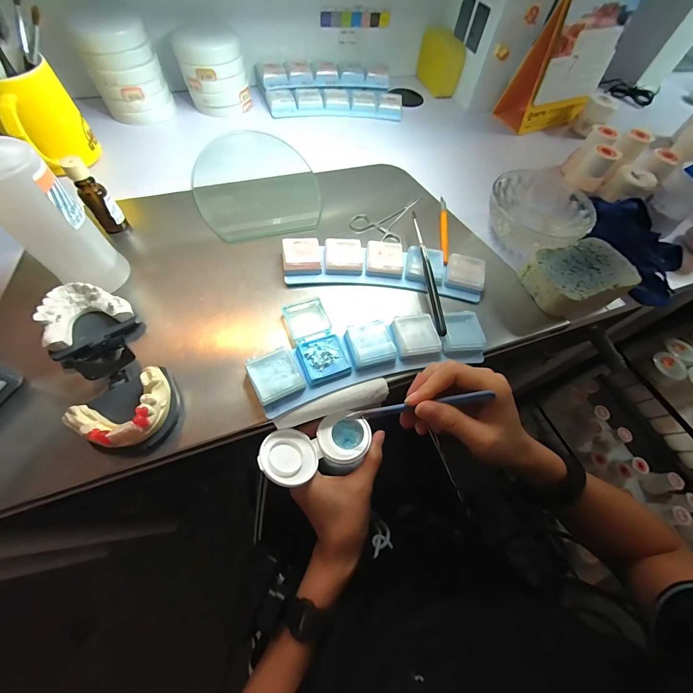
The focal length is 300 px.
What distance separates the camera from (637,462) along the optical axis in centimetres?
69.9

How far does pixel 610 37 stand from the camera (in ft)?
1.532

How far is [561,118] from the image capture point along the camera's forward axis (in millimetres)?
551

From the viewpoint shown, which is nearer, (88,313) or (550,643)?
(88,313)

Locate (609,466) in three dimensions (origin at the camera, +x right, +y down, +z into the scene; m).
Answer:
(0.612, 0.280, 0.702)

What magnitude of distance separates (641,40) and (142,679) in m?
1.975

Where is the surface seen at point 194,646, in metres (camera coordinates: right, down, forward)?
(-0.465, 0.920, 0.923)

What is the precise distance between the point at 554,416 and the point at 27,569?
1.313 meters

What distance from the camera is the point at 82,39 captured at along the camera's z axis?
380 mm

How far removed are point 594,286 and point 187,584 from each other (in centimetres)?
127.6

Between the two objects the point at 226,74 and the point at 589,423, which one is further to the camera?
the point at 589,423

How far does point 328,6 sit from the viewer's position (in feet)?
1.587

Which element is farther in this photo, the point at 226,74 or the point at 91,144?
the point at 226,74

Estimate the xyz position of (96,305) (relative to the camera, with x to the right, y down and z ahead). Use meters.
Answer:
(-0.230, -0.038, 0.277)

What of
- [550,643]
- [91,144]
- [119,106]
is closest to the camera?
[550,643]

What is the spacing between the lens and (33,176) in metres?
0.216

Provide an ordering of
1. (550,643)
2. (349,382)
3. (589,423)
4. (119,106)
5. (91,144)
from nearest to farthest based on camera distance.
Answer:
(349,382), (550,643), (91,144), (119,106), (589,423)

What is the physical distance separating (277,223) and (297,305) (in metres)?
0.133

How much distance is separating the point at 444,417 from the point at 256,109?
57.3 centimetres

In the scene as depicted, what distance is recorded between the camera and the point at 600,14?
0.437m

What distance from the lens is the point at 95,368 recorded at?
24.9 centimetres

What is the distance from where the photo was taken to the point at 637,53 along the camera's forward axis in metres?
0.625

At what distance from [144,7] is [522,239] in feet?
2.020
